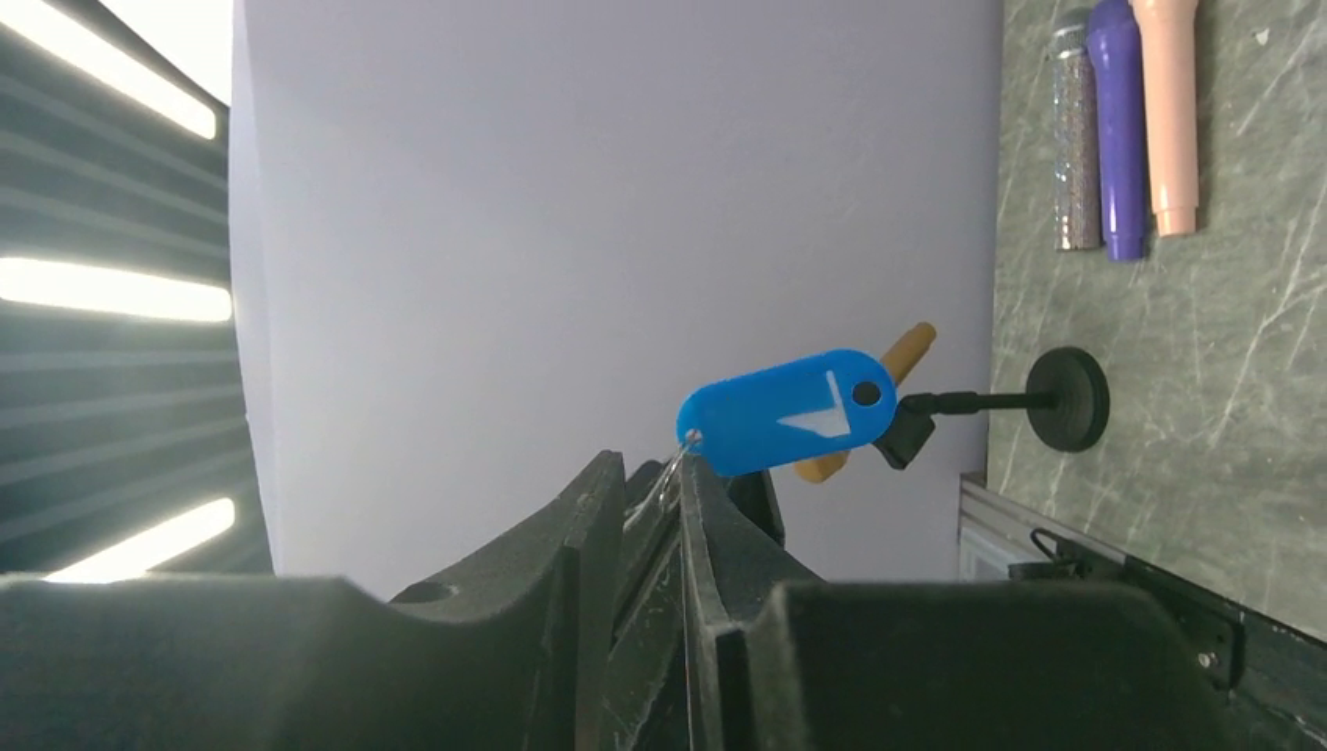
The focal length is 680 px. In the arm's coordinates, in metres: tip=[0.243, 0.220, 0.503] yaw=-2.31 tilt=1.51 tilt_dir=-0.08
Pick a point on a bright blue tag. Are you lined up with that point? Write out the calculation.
Bright blue tag: at (791, 412)
Going straight down, the gripper lands at: (833, 455)
Offset right in the image ≈ -0.006 m
Offset up in the image ≈ 0.009 m
Image right, in the arm's axes = (cos(yaw), sin(yaw)) = (cos(-2.31), sin(-2.31)) = (-0.674, -0.739)
Image up, in the arm's axes = (-sin(yaw), cos(yaw)) = (0.739, -0.674)
Move = offset right × image right + offset up × image up = -0.006 × (-0.674, -0.739) + 0.009 × (0.739, -0.674) = (0.011, -0.002) m
Goal = tip + move = (0.243, 0.220) + (0.011, -0.002) = (0.254, 0.218) m
Distance to move = √(0.011² + (-0.002)²) = 0.011 m
Lined up (within 0.02 m)? 0.011 < 0.02, so yes
